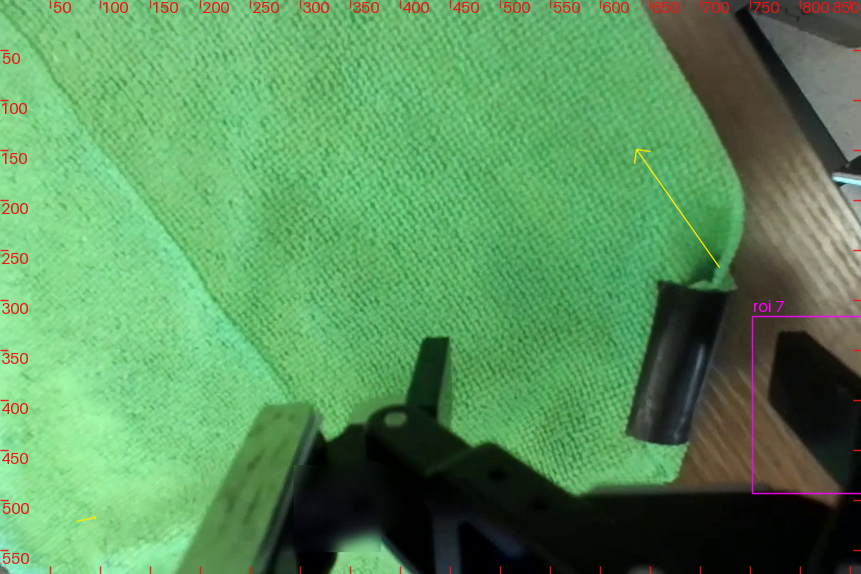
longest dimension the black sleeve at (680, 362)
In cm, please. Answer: 4.5
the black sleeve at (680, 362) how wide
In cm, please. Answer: 1.7
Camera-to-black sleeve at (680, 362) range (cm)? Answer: 16.1
